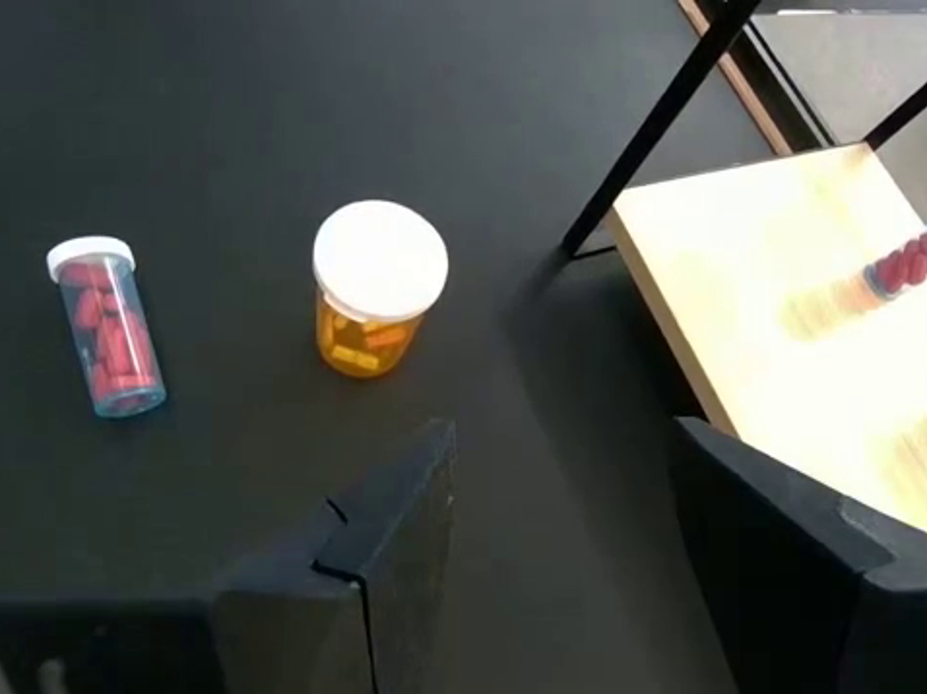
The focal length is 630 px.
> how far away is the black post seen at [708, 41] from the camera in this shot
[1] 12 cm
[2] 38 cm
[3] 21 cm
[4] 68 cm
[3] 21 cm
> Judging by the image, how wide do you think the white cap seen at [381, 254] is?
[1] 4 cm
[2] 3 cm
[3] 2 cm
[1] 4 cm
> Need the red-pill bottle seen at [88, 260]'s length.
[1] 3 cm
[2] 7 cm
[2] 7 cm
